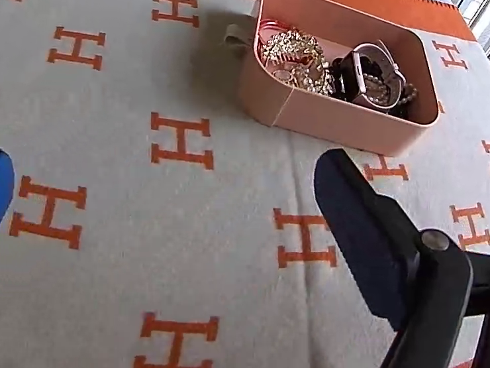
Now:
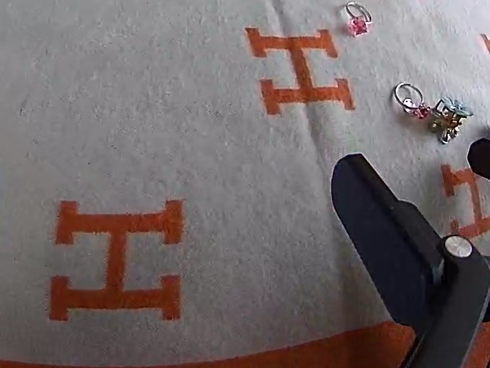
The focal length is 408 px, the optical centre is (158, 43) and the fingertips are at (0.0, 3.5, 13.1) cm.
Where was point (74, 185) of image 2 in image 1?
[154, 303]
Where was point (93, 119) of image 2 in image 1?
[168, 262]
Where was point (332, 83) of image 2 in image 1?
[324, 249]
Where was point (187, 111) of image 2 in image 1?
[228, 262]
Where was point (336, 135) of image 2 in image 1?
[321, 284]
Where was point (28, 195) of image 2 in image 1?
[124, 306]
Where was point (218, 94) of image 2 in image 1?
[249, 252]
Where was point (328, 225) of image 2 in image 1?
[307, 338]
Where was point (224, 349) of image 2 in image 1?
out of view
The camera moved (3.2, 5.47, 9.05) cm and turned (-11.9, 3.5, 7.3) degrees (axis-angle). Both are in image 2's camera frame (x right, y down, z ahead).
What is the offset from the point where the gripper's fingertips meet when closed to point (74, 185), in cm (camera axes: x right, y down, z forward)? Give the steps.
Match in image 1: (154, 303)
Lens distortion: too large to triangulate
Estimated depth ≈ 14.2 cm
Right of the camera ≈ -3.1 cm
Down from the camera ≈ 5.2 cm
Offset = (right, down, depth) - fingertips = (-3.1, 5.2, 14.2) - (0.0, 3.5, 13.1) = (-3.1, 1.7, 1.1) cm
Between the fingers? no
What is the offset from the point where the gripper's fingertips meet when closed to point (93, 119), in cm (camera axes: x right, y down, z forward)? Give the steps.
Match in image 1: (168, 262)
Lens distortion: too large to triangulate
Estimated depth ≈ 15.7 cm
Right of the camera = (x - centre x) · depth / focal length = (93 - 158) · 15.7 / 408 = -2.5 cm
Down from the camera = (y - centre y) · depth / focal length = (119 - 43) · 15.7 / 408 = 2.9 cm
Offset = (right, down, depth) - fingertips = (-2.5, 2.9, 15.7) - (0.0, 3.5, 13.1) = (-2.5, -0.6, 2.6) cm
Between the fingers? no
